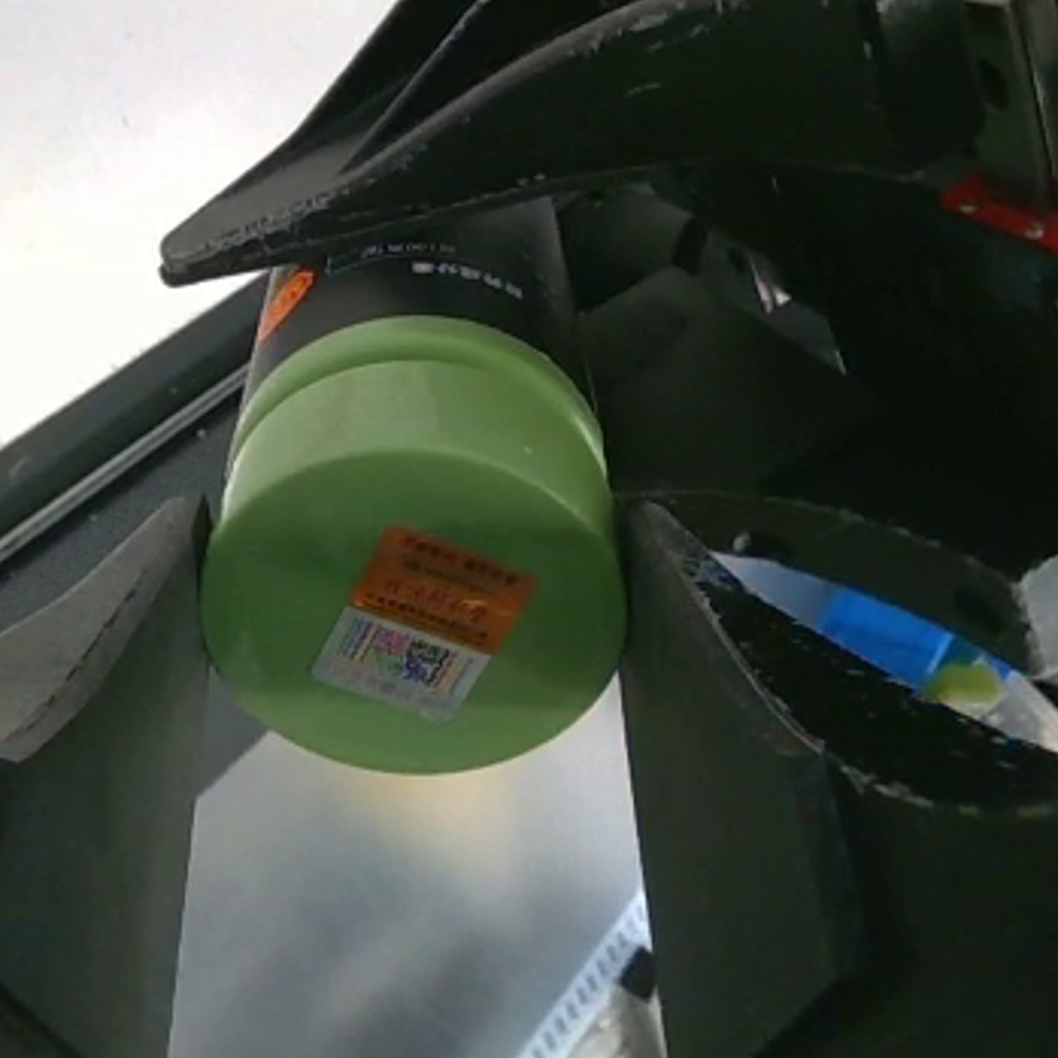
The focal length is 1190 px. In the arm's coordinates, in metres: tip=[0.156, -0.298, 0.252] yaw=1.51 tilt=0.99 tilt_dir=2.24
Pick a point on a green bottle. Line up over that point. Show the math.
Green bottle: at (410, 592)
Where the gripper would land: (420, 519)
Gap right in the picture: about -0.013 m
Gap up in the picture: about -0.002 m
Picture right, in the arm's axes = (cos(yaw), sin(yaw)) = (cos(1.51), sin(1.51)) = (0.061, 0.998)
Picture up, in the arm's axes = (-sin(yaw), cos(yaw)) = (-0.998, 0.061)
Move = gap right * picture right + gap up * picture up = -0.013 * (0.061, 0.998) + (-0.002) * (-0.998, 0.061) = (0.001, -0.013) m
Goal = tip + move = (0.156, -0.298) + (0.001, -0.013) = (0.157, -0.311) m
Distance to move = sqrt(0.001^2 + (-0.013)^2) = 0.013 m
Lined up to begin with (within 0.02 m)? 0.013 < 0.02, so yes
